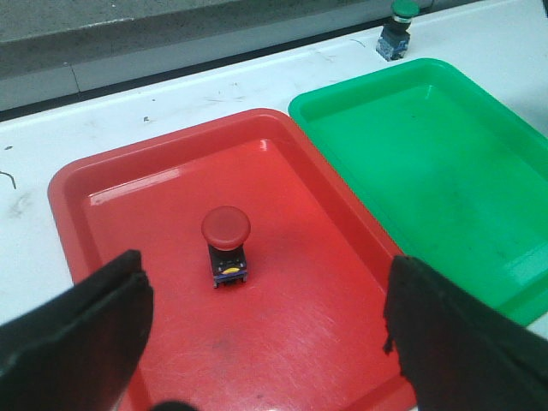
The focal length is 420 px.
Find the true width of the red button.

Looks like 3.6 cm.

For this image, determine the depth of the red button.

Maybe 32.2 cm.

